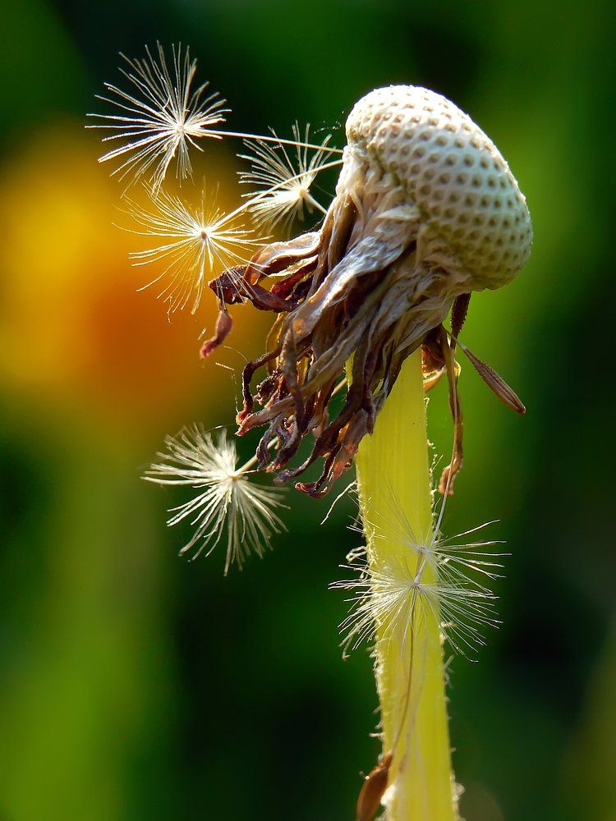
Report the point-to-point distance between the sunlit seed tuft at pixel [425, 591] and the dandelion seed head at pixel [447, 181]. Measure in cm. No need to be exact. 2 centimetres.
